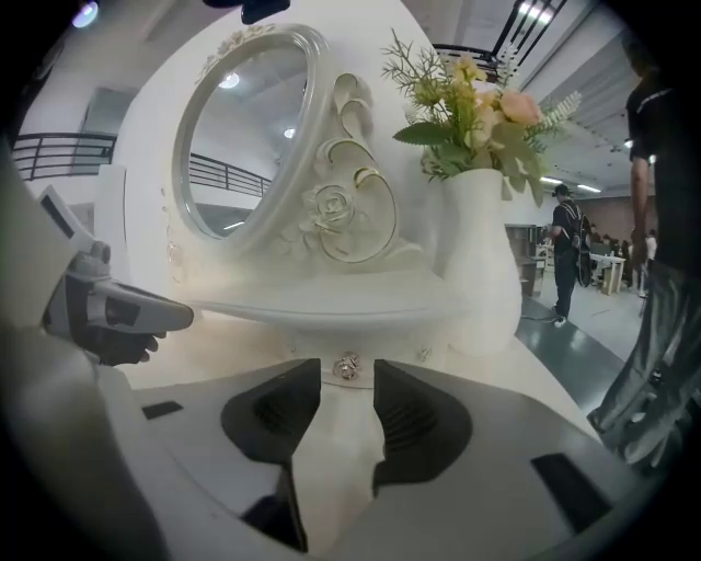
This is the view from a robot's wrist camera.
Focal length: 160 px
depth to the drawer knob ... 137 mm.
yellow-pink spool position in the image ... No yellow-pink spool in view.
